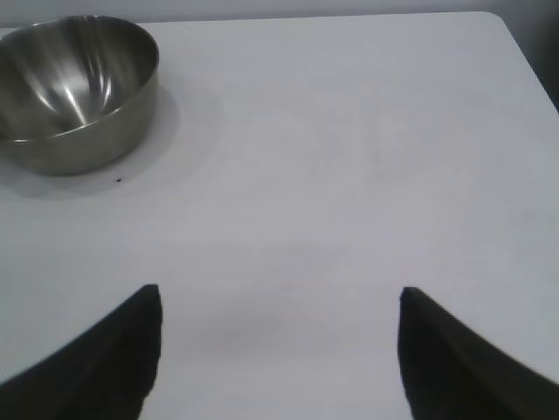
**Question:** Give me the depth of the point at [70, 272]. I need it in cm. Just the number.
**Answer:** 39.3

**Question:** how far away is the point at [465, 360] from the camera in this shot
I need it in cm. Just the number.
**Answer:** 8.5

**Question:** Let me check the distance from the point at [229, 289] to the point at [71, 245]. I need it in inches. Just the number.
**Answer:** 6.2

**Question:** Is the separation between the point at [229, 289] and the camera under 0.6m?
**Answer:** yes

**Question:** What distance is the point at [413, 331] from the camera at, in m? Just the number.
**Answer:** 0.110

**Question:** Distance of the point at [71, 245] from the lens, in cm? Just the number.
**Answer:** 41.2

